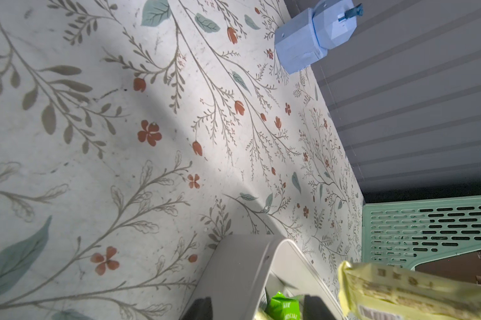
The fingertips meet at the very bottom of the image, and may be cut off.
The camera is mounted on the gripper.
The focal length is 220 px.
Along the gripper's pointing direction, the green packet near 284,308 lies ahead of the fingertips by 7 centimetres.
The lateral offset of the pale yellow packet near 391,286 from the gripper fingertips is 8 centimetres to the right.
In the left-right direction, the green packet near 284,308 is displaced from the claw by 3 centimetres to the right.
Ignoring sideways offset, the pale yellow packet near 391,286 is ahead of the fingertips along the approach axis by 3 centimetres.
